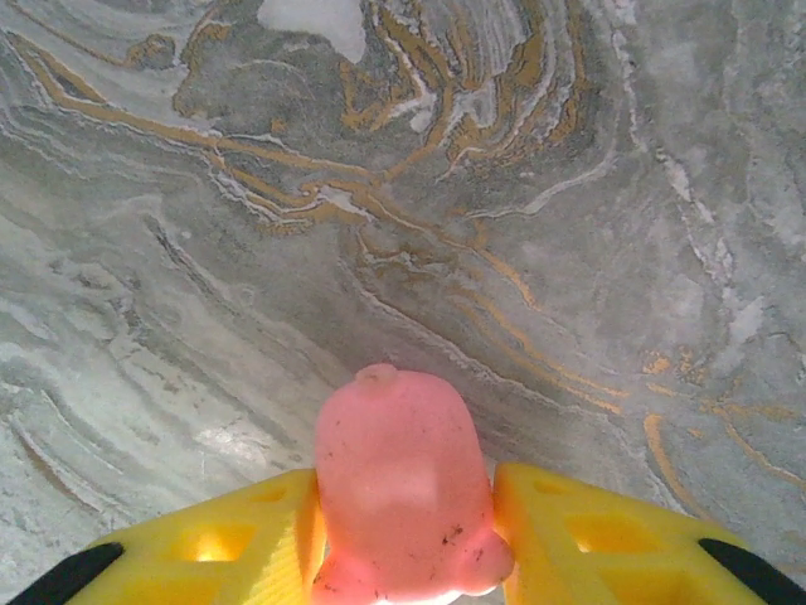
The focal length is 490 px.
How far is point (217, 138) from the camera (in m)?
0.097
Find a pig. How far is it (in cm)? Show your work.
Location: (401, 441)
Opposite edges: (317, 484), (490, 484)
Span in the image = 490 - 317 = 173 px
Actual span ≈ 3.0 cm
Depth = focal length * actual span / span in the image = 490 * 3.0 / 173 = 8.5 cm
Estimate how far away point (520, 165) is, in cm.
9.6
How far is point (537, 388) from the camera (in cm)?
10.1
